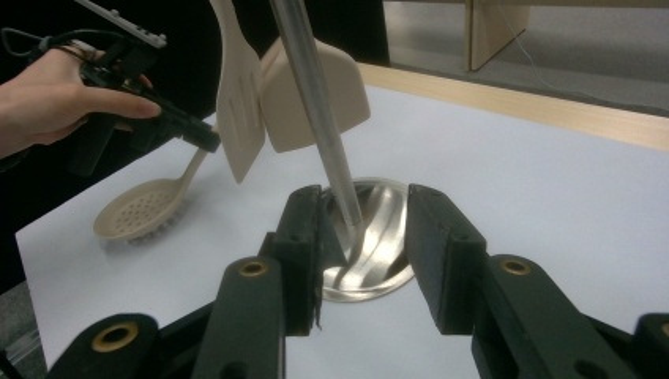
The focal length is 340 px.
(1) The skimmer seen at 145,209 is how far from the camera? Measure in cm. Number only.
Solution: 39.4
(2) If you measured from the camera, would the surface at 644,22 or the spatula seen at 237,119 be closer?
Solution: spatula seen at 237,119
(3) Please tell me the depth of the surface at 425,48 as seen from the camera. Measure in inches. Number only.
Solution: 80.1
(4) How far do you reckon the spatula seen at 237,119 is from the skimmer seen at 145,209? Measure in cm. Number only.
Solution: 21.9
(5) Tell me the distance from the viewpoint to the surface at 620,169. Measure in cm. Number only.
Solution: 31.0
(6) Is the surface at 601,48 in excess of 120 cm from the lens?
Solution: Yes.
